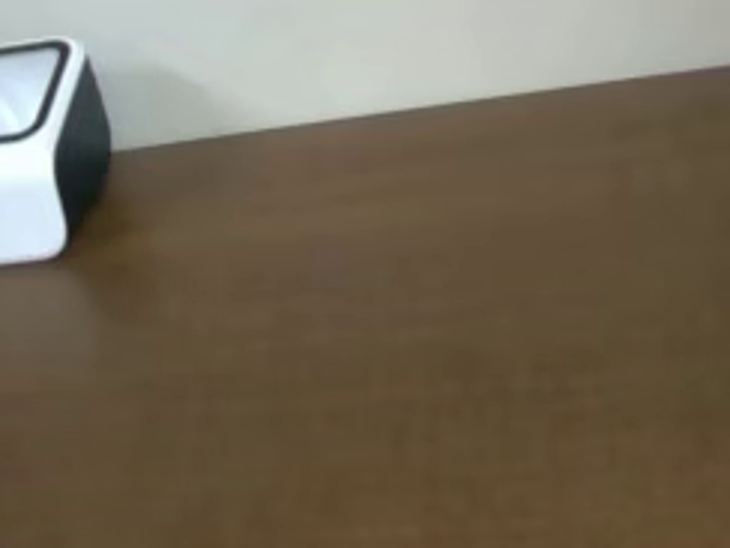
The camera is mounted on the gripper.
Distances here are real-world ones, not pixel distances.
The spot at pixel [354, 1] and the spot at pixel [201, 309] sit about 0.236m from each other.
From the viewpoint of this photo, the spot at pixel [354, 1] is 0.595m away.
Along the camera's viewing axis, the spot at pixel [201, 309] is 0.468m out.
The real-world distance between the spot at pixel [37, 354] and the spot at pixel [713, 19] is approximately 0.438m.
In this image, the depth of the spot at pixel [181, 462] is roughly 0.377m.
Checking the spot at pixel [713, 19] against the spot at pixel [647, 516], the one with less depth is the spot at pixel [647, 516].
